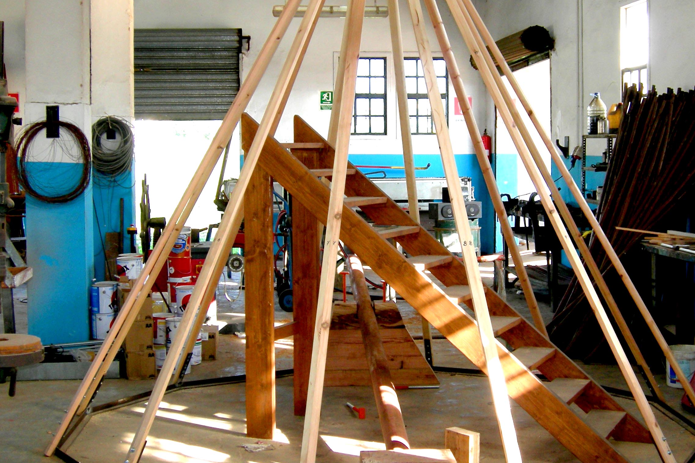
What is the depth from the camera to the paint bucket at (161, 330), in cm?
599.6
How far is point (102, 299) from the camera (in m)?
6.316
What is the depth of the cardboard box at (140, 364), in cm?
582.0
